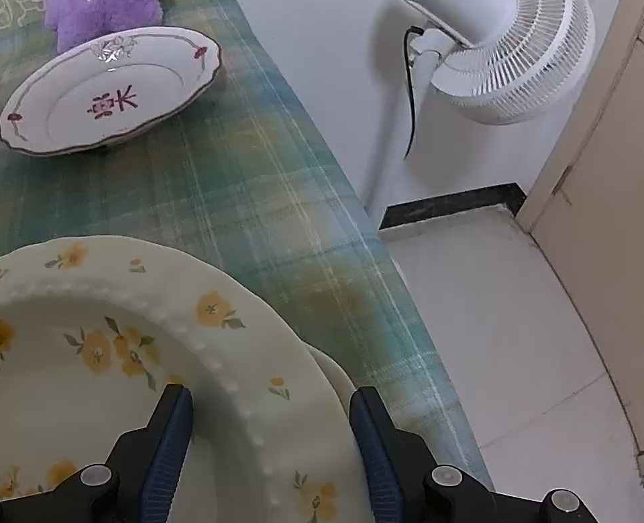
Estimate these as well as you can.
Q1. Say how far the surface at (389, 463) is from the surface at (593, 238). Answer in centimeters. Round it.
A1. ~113 centimeters

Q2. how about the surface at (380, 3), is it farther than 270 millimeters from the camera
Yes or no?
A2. yes

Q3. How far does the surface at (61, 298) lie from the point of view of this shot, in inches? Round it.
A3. ~5 inches

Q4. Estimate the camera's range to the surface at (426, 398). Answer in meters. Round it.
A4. ~0.17 meters

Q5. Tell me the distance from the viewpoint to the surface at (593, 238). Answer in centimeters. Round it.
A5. ~94 centimeters

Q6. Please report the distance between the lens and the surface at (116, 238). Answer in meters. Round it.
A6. ~0.14 meters

